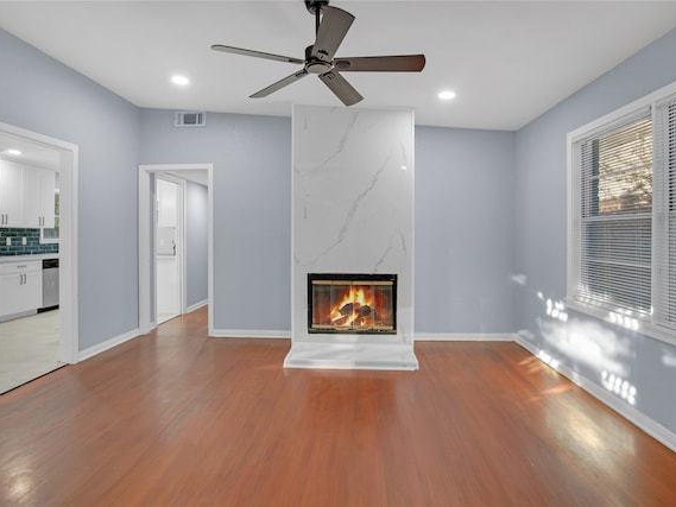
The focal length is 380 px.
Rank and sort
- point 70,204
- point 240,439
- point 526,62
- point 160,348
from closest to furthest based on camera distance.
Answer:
point 240,439
point 526,62
point 70,204
point 160,348

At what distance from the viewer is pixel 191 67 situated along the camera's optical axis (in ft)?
10.7

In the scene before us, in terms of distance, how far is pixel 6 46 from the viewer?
2813 mm

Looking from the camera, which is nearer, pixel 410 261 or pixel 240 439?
pixel 240 439

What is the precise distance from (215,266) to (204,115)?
6.18ft

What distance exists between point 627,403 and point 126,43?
182 inches

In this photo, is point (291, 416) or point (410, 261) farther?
point (410, 261)

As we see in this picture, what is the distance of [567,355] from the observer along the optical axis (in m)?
3.56

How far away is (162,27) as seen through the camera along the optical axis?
2.66m

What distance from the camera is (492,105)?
3.91 meters

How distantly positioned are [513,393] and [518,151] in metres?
2.94

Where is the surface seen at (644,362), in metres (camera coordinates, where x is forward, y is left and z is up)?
(2.64, -2.11, -0.75)

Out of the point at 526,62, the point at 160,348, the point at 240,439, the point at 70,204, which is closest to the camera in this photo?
the point at 240,439

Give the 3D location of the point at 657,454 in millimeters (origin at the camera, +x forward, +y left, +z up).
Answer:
(2302, -1916, -1206)

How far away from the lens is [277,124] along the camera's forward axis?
469 centimetres

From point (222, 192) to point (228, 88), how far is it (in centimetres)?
135

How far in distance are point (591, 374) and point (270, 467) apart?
2732mm

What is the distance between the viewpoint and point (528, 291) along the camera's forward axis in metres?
4.39

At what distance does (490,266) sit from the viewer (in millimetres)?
4741

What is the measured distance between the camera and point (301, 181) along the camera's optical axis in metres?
4.10

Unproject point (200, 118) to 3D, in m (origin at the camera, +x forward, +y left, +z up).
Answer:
(4.63, 1.71, 1.68)

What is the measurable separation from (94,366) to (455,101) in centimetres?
444
